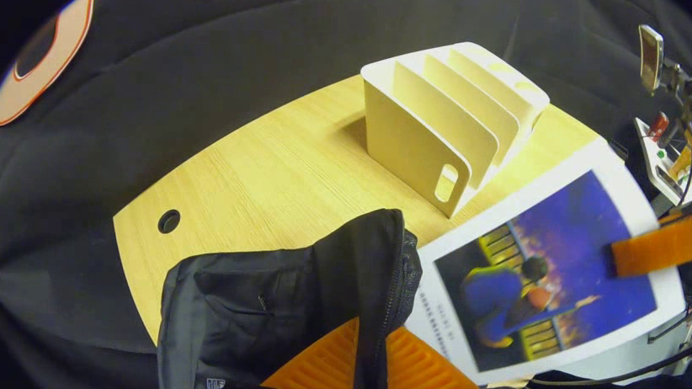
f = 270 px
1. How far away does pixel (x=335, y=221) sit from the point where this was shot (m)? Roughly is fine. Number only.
0.44
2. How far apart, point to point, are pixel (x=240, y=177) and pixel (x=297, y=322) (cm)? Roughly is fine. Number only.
35
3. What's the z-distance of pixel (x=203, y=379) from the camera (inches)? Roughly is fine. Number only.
9
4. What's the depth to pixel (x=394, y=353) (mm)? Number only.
97
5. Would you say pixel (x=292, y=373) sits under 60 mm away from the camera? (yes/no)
No.
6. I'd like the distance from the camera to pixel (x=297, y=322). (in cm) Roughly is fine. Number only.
28
